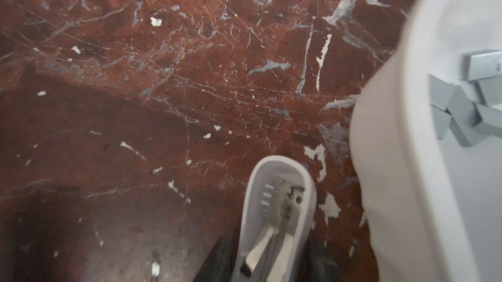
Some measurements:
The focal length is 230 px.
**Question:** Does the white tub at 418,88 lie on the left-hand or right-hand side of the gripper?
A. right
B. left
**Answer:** A

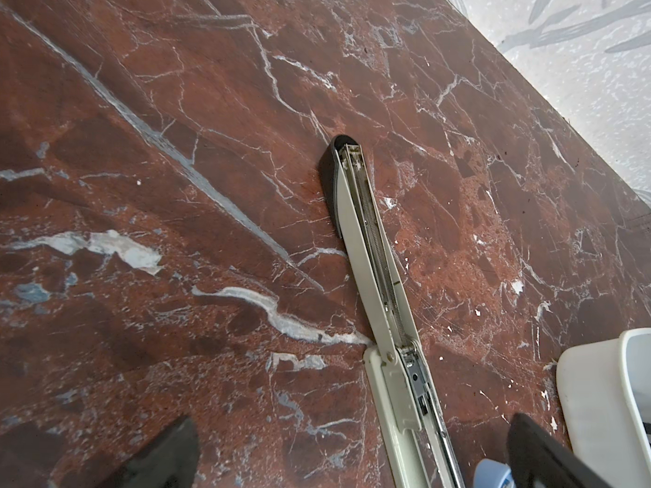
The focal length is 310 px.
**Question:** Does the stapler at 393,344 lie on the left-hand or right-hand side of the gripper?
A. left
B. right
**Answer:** B

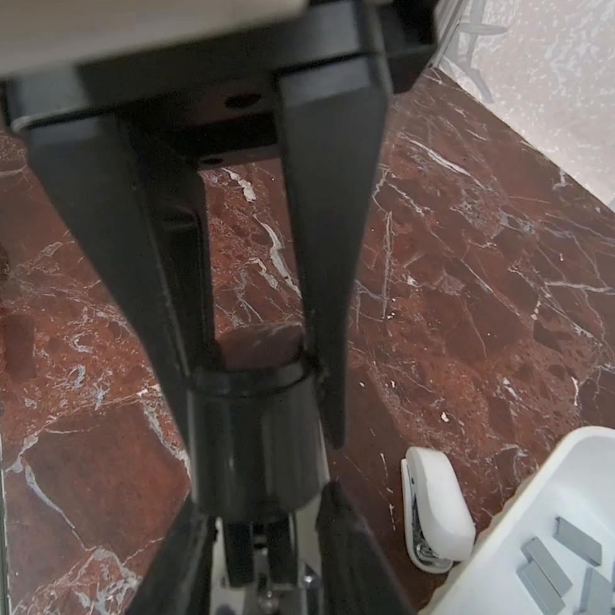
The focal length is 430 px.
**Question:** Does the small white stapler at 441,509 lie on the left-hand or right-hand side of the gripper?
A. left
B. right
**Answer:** B

